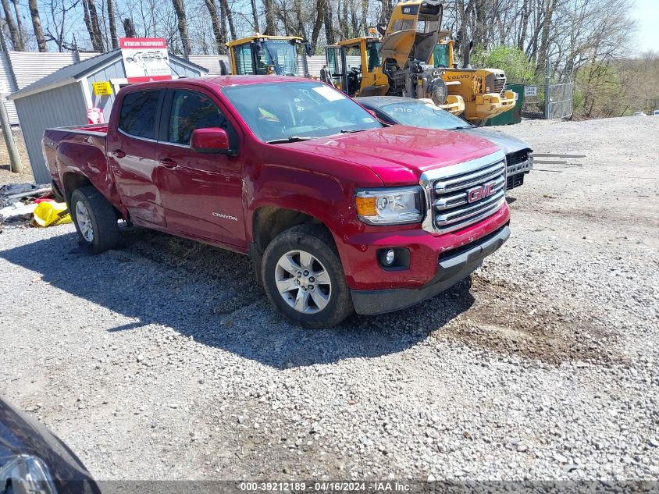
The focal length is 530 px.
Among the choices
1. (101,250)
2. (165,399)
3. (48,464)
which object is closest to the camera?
(48,464)

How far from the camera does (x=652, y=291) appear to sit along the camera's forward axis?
4.68 m

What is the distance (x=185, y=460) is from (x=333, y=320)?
1.55 meters

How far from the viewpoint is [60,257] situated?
22.6 feet

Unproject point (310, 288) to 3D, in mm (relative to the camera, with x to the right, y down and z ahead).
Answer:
(-153, 331, 4203)

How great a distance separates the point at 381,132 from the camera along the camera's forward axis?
4.87m

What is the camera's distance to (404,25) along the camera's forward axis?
15.4 m

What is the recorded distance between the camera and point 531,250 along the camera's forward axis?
5850 millimetres

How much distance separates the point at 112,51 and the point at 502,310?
12.2m

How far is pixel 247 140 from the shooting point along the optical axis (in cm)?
442

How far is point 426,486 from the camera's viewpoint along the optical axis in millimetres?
2703

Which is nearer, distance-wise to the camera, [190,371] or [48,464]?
[48,464]

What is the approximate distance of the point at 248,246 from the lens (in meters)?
4.66

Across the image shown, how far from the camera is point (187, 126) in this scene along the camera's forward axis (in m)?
5.06

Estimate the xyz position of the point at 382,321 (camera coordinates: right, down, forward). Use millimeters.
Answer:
(450, 630, 4418)

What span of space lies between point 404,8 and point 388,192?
13.4m

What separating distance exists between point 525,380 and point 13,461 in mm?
2965

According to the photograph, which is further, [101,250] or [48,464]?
[101,250]

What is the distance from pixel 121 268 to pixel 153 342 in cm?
214

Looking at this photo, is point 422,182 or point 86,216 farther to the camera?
point 86,216

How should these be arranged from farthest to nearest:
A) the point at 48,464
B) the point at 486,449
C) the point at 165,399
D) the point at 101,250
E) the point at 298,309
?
the point at 101,250 > the point at 298,309 > the point at 165,399 > the point at 486,449 > the point at 48,464

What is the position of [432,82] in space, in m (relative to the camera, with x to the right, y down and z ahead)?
(3.04, -4.85, 15.47)

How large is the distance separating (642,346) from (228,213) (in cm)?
347
